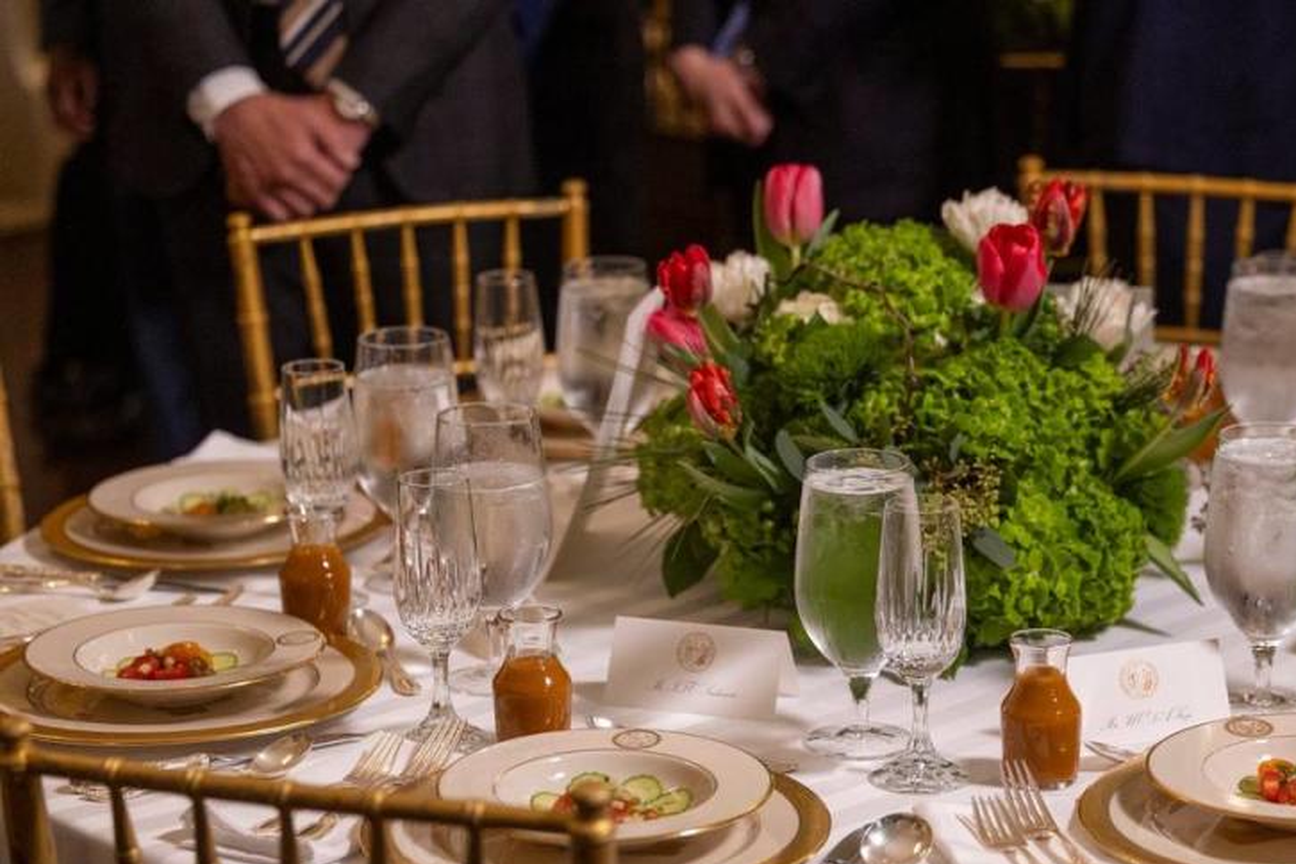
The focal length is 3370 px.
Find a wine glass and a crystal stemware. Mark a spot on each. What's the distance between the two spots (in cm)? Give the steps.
Wine glass: at (847, 581), depth ≈ 233.2 cm
Crystal stemware: at (920, 625), depth ≈ 228.3 cm
Offset in the image plane ≈ 5.8 cm
Depth offset = 233.2 - 228.3 = 4.9 cm
Distance = √(offset in the image plane² + depth offset²) = √(5.8² + 4.9²) = 7.6 cm
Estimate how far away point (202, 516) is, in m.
2.862
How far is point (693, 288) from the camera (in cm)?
259.9
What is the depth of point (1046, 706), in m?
2.292
